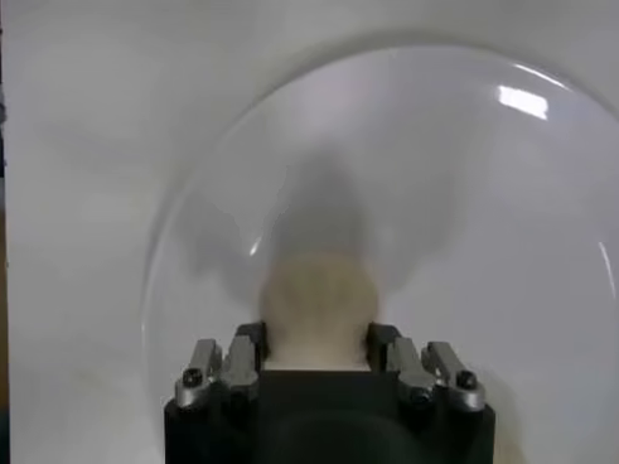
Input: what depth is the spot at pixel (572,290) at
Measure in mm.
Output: 260 millimeters.
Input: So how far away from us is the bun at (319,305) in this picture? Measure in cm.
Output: 23 centimeters.
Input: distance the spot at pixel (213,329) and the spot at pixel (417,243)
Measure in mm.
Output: 133 millimeters.
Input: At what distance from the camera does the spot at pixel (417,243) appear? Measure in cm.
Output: 25 centimeters.
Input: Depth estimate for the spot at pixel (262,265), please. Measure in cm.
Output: 25 centimeters.
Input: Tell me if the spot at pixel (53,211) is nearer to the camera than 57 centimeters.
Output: Yes.
